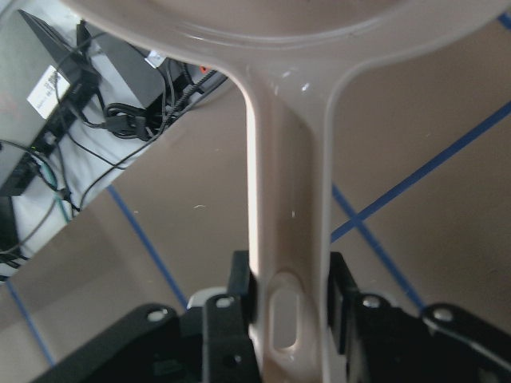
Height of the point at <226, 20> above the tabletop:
282 millimetres.
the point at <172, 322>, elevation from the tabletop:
323 millimetres.
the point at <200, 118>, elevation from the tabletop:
0 millimetres.
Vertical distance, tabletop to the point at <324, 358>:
267 millimetres.
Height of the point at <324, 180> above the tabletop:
280 millimetres.
